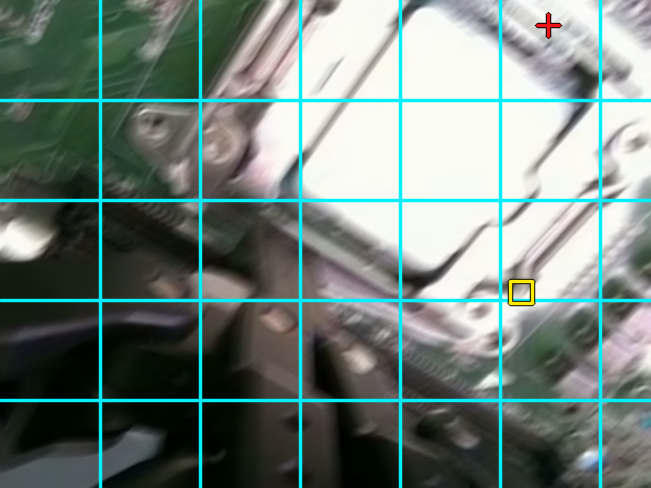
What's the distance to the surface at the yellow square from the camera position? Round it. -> The z-distance from the camera to the surface at the yellow square is 17 cm.
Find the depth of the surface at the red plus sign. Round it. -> The estimated depth of the surface at the red plus sign from the camera is 15 cm.
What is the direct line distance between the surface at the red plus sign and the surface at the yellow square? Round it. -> The distance of the surface at the red plus sign from the surface at the yellow square is about 6 cm.
